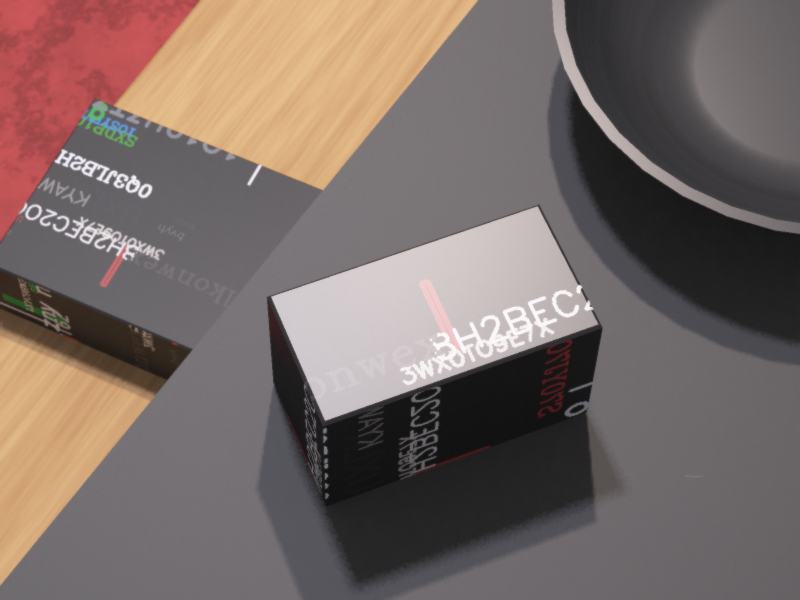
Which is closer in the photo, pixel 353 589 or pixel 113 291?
pixel 353 589

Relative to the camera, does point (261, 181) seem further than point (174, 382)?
Yes

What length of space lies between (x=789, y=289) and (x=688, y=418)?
0.147 ft

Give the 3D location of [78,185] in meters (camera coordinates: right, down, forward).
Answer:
(-0.133, -0.047, 0.929)

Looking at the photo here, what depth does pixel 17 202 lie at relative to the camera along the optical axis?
196.7 centimetres

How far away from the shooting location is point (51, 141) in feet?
6.560

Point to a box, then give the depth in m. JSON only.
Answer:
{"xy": [433, 353], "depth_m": 0.492}

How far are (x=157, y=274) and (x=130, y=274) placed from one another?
1.1 centimetres

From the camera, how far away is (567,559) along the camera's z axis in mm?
514

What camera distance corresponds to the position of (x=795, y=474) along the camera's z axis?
0.526m

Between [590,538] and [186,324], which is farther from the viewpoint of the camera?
[186,324]

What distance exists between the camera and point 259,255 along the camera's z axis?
2.996ft

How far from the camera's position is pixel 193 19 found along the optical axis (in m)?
1.019

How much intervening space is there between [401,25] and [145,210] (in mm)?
167

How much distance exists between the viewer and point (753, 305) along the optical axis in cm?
54.9

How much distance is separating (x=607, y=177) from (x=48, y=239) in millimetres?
400

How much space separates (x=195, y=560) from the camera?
513 millimetres

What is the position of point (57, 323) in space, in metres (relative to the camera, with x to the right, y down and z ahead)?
(-0.141, 0.010, 0.927)
